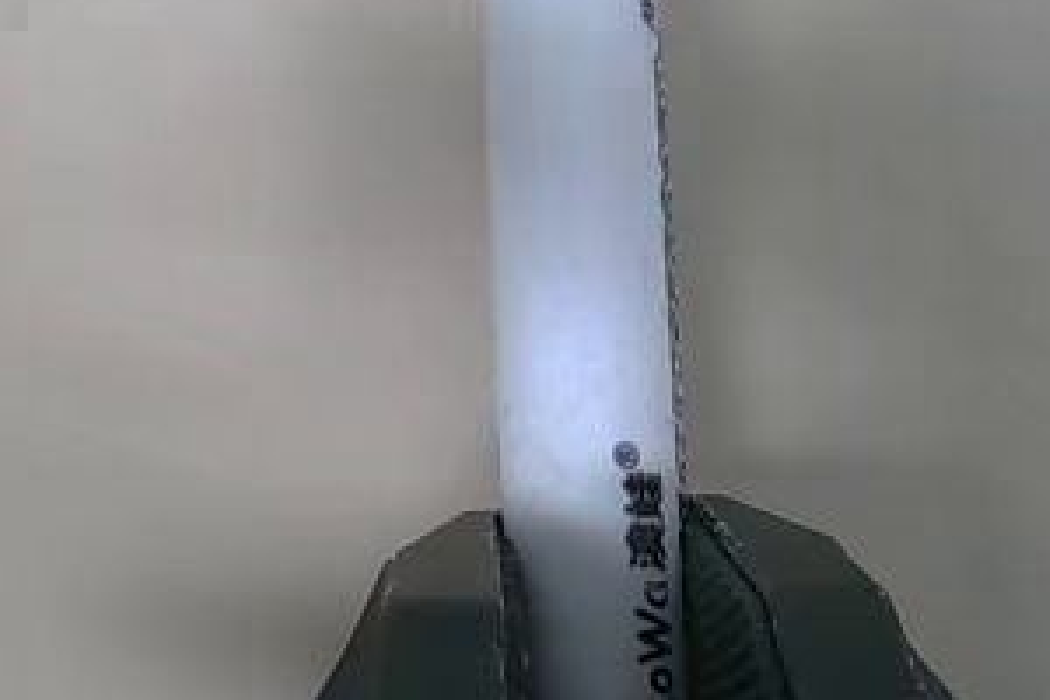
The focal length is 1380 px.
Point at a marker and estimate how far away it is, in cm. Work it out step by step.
Location: (572, 54)
Edge pixels: (503, 432), (678, 423)
Apparent size = sqrt((678 - 503)**2 + (432 - 423)**2) = 175 px
Actual size ~ 1.2 cm
Distance from the camera = focal length * actual size / apparent size = 1380 * 1.2 / 175 = 9.5 cm
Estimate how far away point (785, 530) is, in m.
0.086
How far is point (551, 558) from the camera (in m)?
0.092
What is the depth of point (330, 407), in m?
0.125
